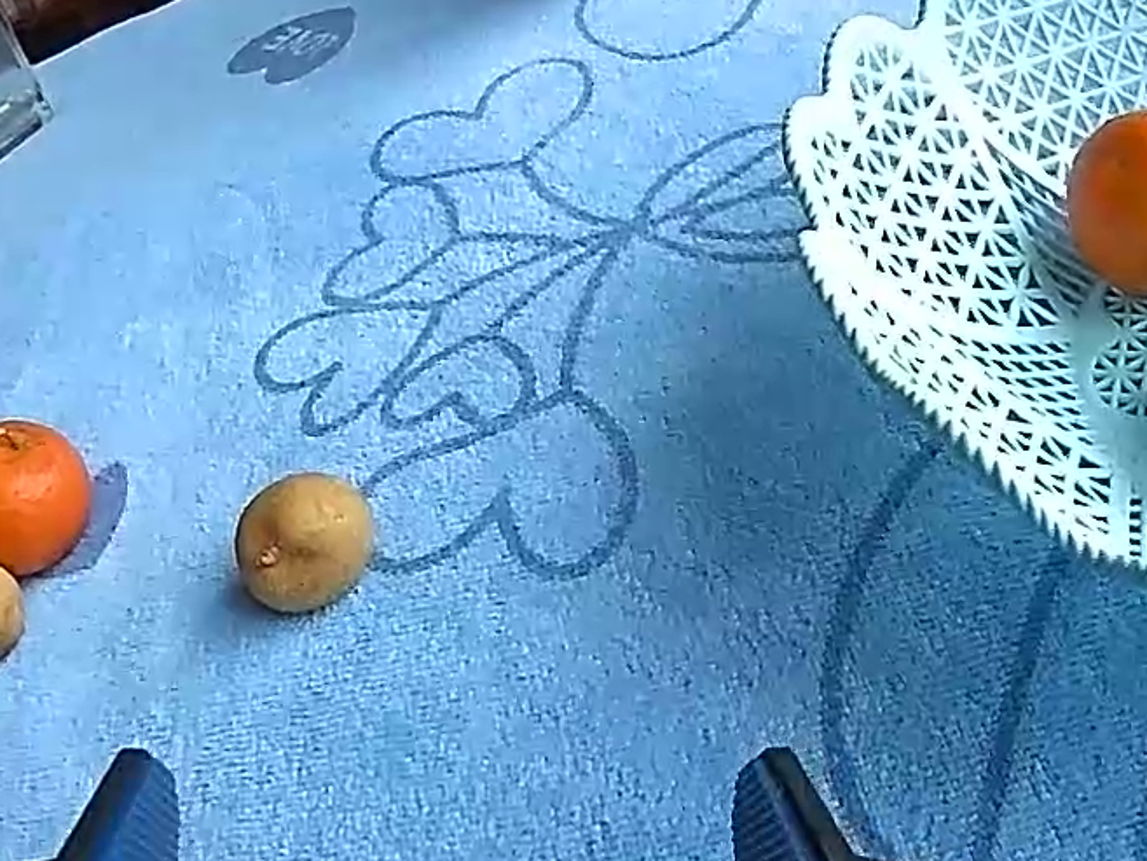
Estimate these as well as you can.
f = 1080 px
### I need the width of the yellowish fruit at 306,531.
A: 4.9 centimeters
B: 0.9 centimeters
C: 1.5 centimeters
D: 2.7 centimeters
D

